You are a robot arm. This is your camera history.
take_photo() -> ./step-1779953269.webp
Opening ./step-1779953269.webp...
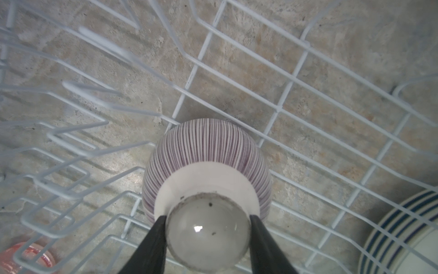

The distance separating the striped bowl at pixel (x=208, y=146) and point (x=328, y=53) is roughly 15.3 centimeters.
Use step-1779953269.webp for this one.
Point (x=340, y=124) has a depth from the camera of 16.4 centimeters.
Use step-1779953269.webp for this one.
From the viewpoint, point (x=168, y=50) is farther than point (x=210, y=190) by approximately 6.4 centimeters.
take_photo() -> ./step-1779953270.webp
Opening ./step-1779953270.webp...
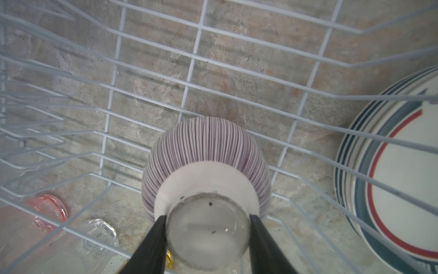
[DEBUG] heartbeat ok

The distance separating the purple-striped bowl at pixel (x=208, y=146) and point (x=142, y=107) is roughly 12.9 centimeters.
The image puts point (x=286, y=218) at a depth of 18.9 centimeters.
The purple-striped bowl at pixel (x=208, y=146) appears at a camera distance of 10.0 centimeters.
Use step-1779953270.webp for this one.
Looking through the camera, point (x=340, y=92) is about 15.7 centimeters away.
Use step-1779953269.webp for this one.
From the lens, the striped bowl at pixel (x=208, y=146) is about 10.1 centimeters away.
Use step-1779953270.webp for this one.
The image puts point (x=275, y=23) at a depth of 15.6 centimeters.
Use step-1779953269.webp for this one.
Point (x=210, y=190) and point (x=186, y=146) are 3.2 centimeters apart.
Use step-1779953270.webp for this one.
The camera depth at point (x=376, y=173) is 13.6 centimeters.
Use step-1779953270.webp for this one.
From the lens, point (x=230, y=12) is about 16.1 centimeters away.
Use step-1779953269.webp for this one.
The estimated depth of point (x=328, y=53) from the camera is 15.1 centimeters.
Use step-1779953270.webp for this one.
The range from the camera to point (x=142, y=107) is 19.2 centimeters.
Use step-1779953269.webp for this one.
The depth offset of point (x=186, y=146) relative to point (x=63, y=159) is -6.4 centimeters.
